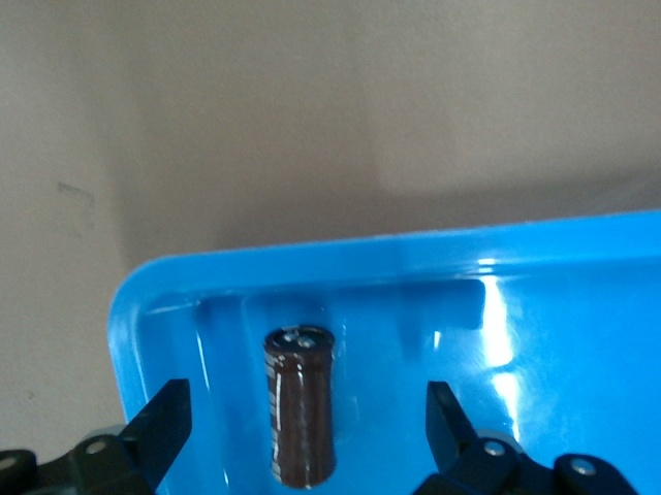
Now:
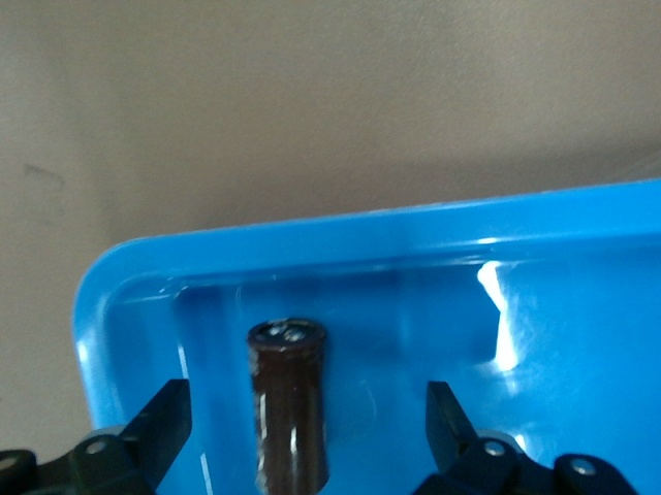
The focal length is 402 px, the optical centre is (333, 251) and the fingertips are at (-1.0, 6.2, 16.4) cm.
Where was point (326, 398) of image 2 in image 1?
[334, 398]
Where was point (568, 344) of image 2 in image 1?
[562, 350]
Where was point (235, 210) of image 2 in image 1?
[253, 230]
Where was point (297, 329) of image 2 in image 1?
[308, 336]
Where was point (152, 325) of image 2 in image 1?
[178, 331]
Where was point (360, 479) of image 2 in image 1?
[363, 469]
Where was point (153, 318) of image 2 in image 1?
[179, 324]
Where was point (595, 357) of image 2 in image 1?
[587, 362]
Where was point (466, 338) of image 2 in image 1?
[465, 344]
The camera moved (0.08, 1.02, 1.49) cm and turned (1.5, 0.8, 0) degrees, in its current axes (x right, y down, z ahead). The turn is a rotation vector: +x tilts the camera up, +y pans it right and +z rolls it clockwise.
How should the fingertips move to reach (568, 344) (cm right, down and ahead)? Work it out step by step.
Same point in image 1: (562, 350)
Lens distortion: small
With the camera's turn undone = (562, 350) rotated by (-1.5, -0.8, 0) degrees = (556, 360)
Parallax in y = 360 - 344 = 16 px
Pixels from centre = 360 - 251 = 109 px
Depth = (focal length × move down - pixels from centre × move ahead) / parallax = (402 × 1.02 - 109 × 1.49) / 16 = (410.04 - 162.41) / 16 = 247.63 / 16 = 15.5 cm
Right of the camera = (x - centre x) × depth / focal length = (568 - 333) × 15.5 / 402 = 9.1 cm
Down from the camera = (y - centre y) × depth / focal length = (344 - 251) × 15.5 / 402 = 3.6 cm
Offset = (right, down, depth) - fingertips = (9.1, 3.6, 15.5) - (-1.0, 6.2, 16.4) = (10.1, -2.6, -0.9) cm
If I closed now, would that point be between the fingertips? no
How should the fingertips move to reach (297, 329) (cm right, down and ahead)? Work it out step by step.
Same point in image 1: (308, 336)
Lens distortion: small
With the camera's turn undone = (308, 336) rotated by (-1.5, -0.8, 0) degrees = (302, 347)
Parallax in y = 347 - 329 = 18 px
Pixels from centre = 347 - 251 = 96 px
Depth = (focal length × move down - pixels from centre × move ahead) / parallax = (402 × 1.02 - 96 × 1.49) / 18 = (410.04 - 143.04) / 18 = 267 / 18 = 14.8 cm
Right of the camera = (x - centre x) × depth / focal length = (297 - 333) × 14.8 / 402 = -1.3 cm
Down from the camera = (y - centre y) × depth / focal length = (329 - 251) × 14.8 / 402 = 2.9 cm
Offset = (right, down, depth) - fingertips = (-1.3, 2.9, 14.8) - (-1.0, 6.2, 16.4) = (-0.3, -3.3, -1.6) cm
If I closed now, would that point be between the fingertips? no
